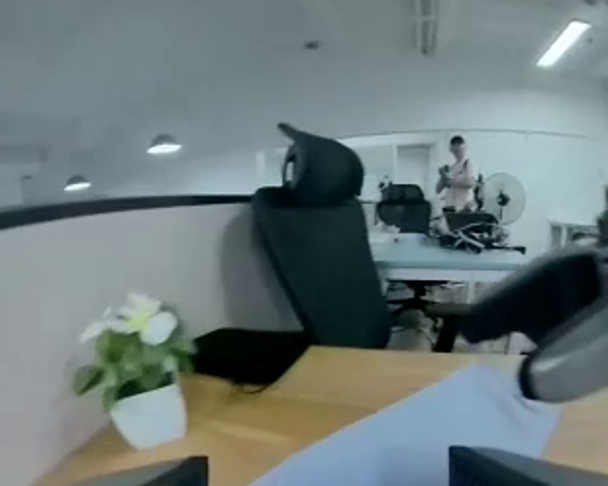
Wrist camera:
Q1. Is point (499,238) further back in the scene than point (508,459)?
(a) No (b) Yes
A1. b

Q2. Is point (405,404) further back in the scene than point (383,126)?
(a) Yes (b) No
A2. b

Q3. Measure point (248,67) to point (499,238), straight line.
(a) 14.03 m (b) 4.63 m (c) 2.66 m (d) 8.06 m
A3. b

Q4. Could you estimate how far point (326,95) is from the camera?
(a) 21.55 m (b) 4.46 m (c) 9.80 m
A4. b

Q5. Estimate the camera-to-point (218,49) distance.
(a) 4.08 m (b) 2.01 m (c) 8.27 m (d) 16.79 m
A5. a

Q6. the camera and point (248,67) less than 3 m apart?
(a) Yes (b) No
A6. b

